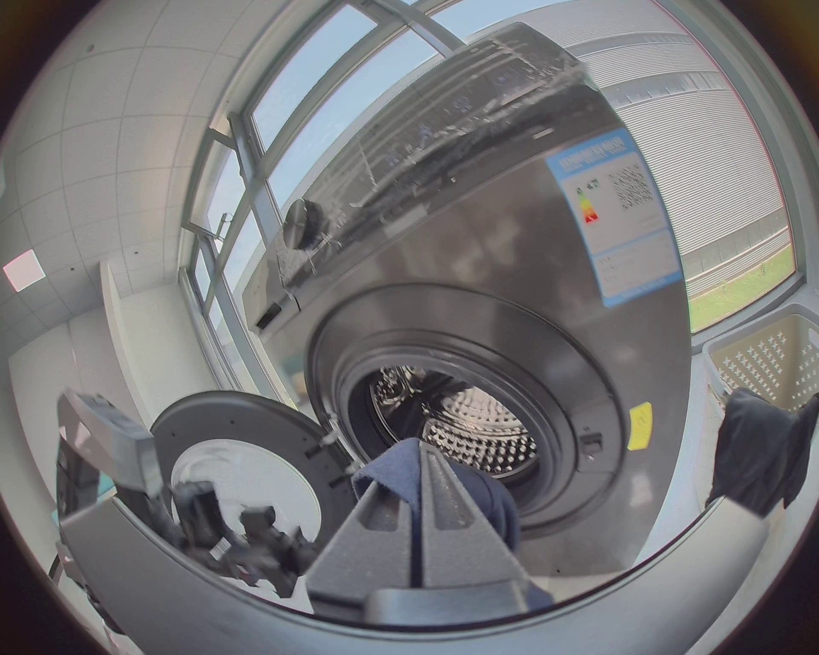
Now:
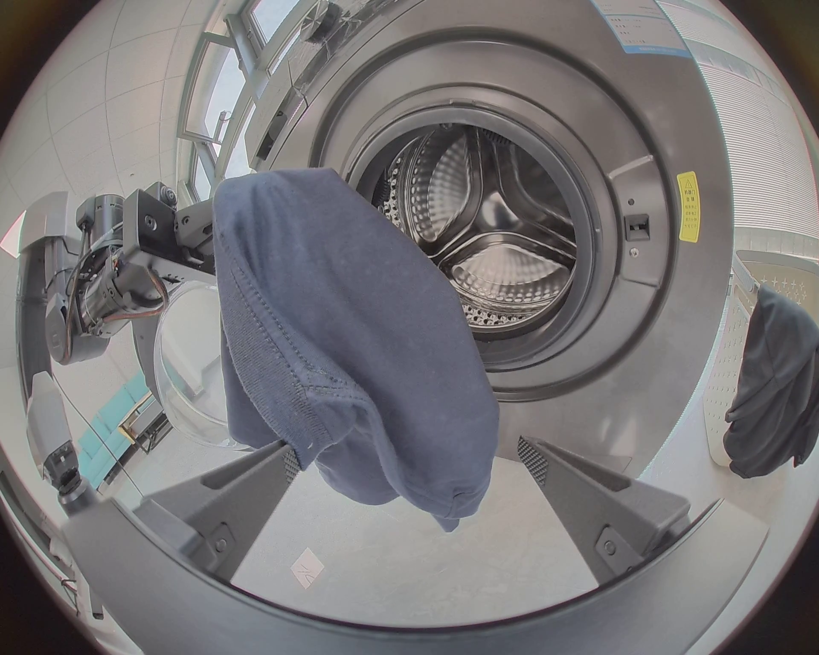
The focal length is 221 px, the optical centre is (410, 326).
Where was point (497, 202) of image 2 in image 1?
hidden
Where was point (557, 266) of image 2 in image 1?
hidden
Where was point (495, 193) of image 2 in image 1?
hidden
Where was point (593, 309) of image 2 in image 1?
[557, 490]
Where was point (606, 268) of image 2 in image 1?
[566, 468]
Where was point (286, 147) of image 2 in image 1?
[284, 332]
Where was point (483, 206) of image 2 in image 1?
hidden
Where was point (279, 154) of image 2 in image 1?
[277, 333]
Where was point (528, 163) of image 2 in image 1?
hidden
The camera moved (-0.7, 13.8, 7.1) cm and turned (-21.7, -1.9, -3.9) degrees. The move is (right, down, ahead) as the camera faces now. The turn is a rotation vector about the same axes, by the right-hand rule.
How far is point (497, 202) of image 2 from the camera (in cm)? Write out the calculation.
Match in image 1: hidden, so can't triangulate
Depth ≈ 40.6 cm
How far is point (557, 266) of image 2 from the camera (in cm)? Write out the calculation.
Match in image 1: hidden, so can't triangulate
Depth ≈ 42.0 cm
